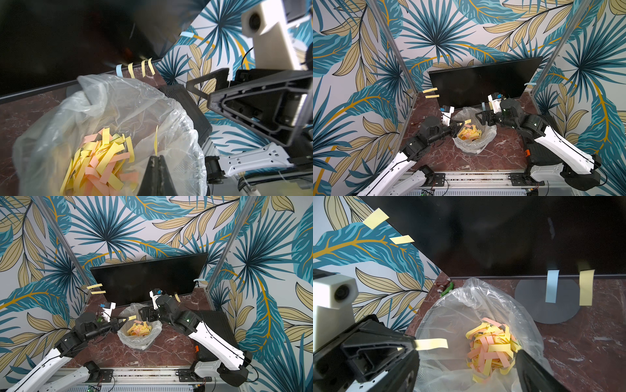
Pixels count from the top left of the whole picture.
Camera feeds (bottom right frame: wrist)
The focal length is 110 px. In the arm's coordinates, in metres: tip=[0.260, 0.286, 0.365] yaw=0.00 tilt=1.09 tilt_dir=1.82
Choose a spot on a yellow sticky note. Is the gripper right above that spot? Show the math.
Yellow sticky note: pixel (431, 344)
Spot straight below the gripper: (509, 364)
Error right in the image ≈ -0.074 m
Error up in the image ≈ 0.018 m
Image right, in the arm's axes = (cos(yaw), sin(yaw)) = (cos(0.00), sin(0.00)) = (1.000, 0.000)
Image up, in the arm's axes = (-sin(yaw), cos(yaw)) = (0.000, 1.000)
Move = error right × image right + error up × image up = -0.074 × (1.000, 0.000) + 0.018 × (0.000, 1.000) = (-0.074, 0.018) m
Goal = tip + move = (0.260, 0.286) + (-0.074, 0.018) = (0.186, 0.304) m
Distance to move = √((-0.074)² + 0.018²) = 0.076 m
Lined up (within 0.02 m)? 0.076 ≥ 0.02, so no
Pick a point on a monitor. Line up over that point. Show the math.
Monitor: pixel (516, 230)
Spot straight below the gripper: (509, 364)
Error right in the image ≈ 0.074 m
Error up in the image ≈ 0.165 m
Image right, in the arm's axes = (cos(yaw), sin(yaw)) = (cos(0.00), sin(0.00)) = (1.000, 0.000)
Image up, in the arm's axes = (-sin(yaw), cos(yaw)) = (0.000, 1.000)
Move = error right × image right + error up × image up = 0.074 × (1.000, 0.000) + 0.165 × (0.000, 1.000) = (0.074, 0.165) m
Goal = tip + move = (0.260, 0.286) + (0.074, 0.165) = (0.334, 0.451) m
Distance to move = √(0.074² + 0.165²) = 0.181 m
Lined up before moving (within 0.02 m)? 0.181 ≥ 0.02, so no
